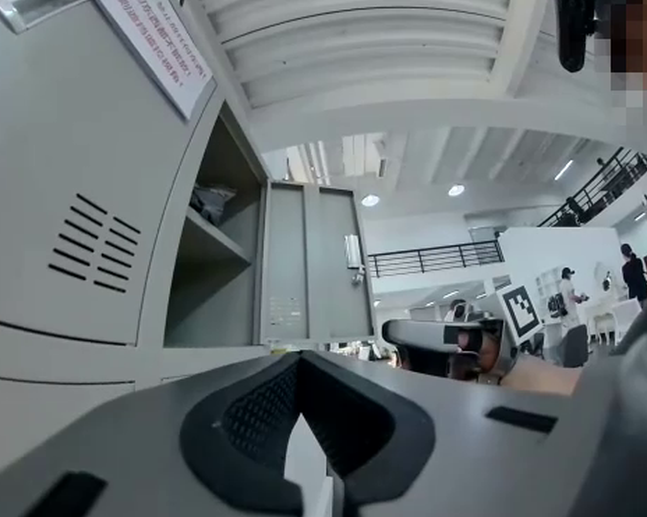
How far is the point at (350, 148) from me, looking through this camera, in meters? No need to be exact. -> 4.13
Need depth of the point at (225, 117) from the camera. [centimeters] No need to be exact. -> 35
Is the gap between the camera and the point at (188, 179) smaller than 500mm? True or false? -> True
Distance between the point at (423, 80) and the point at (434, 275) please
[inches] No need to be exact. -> 215
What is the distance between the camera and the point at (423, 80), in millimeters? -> 1138
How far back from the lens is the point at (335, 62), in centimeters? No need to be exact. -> 104
